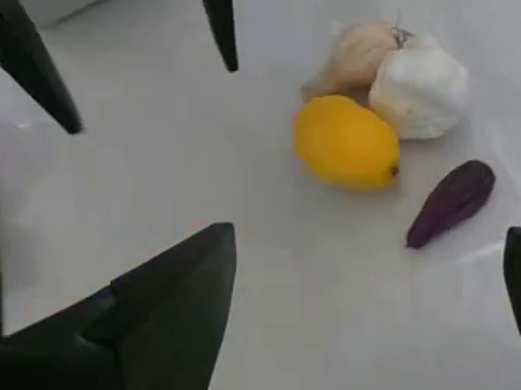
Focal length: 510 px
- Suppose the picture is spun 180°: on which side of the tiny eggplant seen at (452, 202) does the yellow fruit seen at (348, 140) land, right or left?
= right
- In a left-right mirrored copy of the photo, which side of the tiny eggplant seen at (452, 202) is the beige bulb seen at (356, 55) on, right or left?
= right
